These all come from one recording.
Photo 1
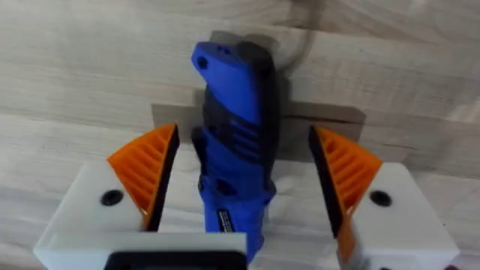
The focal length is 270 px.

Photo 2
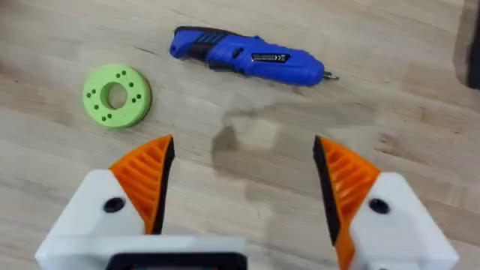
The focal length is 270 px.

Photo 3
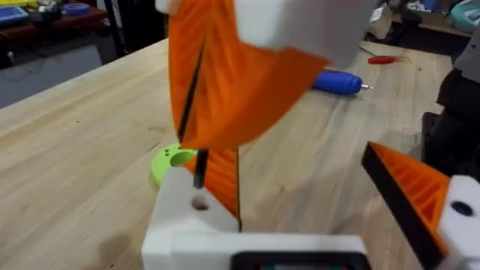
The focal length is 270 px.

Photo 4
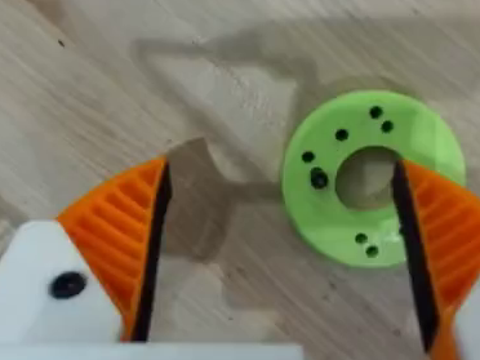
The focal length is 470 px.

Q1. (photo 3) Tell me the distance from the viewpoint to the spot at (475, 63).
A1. About 32.6 centimetres

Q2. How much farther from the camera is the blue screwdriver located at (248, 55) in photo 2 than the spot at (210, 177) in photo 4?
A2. 9.6 centimetres

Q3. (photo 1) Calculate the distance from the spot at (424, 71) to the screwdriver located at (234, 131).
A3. About 12.7 centimetres

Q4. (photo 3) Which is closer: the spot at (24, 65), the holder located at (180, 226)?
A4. The holder located at (180, 226)

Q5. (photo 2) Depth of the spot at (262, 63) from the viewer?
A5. About 34.7 centimetres

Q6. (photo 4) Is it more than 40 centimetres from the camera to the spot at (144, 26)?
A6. No

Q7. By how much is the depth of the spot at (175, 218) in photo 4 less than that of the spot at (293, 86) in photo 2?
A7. 13.4 centimetres

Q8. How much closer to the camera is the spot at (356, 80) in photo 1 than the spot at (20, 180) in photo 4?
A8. 8.1 centimetres

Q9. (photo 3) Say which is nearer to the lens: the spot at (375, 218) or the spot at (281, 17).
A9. The spot at (281, 17)

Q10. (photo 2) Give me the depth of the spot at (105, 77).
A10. About 37.6 centimetres

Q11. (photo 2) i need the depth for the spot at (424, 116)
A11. About 39.1 centimetres

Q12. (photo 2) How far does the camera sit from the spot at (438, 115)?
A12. About 39.1 centimetres

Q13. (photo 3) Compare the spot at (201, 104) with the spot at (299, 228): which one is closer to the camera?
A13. The spot at (201, 104)

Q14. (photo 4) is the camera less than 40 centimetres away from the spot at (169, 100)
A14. Yes

